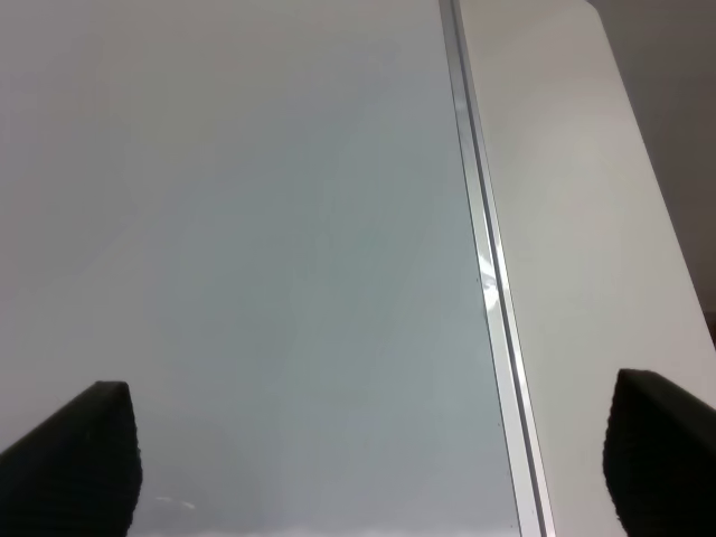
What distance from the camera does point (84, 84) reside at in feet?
1.545

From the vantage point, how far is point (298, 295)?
1.343 ft

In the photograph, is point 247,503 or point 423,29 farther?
point 423,29

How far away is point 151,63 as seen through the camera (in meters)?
0.495

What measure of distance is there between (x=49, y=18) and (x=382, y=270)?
314 millimetres

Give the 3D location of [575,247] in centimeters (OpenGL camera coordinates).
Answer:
(15.2, 1.5, -48.3)

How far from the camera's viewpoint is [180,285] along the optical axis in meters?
0.397

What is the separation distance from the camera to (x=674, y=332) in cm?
45.0

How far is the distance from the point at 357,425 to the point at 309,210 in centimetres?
14.7

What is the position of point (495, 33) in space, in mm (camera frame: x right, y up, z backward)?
(120, 211, -613)

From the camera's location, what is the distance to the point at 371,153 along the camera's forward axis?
48.3 cm

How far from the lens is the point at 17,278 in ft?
1.253

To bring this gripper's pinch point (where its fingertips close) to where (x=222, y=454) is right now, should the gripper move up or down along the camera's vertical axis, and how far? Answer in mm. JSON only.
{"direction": "down", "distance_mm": 65}

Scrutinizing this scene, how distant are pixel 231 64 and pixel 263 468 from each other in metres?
0.303

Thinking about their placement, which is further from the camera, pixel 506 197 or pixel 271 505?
pixel 506 197

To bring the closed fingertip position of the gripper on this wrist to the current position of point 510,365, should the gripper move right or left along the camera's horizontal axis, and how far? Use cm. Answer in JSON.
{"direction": "right", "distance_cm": 9.0}

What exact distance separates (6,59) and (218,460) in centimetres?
32.2

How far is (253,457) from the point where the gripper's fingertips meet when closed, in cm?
24.9

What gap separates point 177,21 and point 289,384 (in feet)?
1.018

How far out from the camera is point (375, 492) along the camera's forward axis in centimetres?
35.5

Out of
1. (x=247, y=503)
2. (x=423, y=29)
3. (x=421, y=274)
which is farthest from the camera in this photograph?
(x=423, y=29)

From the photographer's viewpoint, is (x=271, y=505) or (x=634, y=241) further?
(x=634, y=241)

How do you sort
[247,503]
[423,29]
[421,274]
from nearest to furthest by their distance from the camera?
[247,503] → [421,274] → [423,29]

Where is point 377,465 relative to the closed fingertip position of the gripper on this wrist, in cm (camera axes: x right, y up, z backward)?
(0.7, -7.4, -24.3)

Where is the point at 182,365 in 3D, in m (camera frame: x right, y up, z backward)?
(-0.096, -0.052, -0.372)

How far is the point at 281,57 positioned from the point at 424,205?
0.549 ft

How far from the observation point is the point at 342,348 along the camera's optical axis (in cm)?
39.6
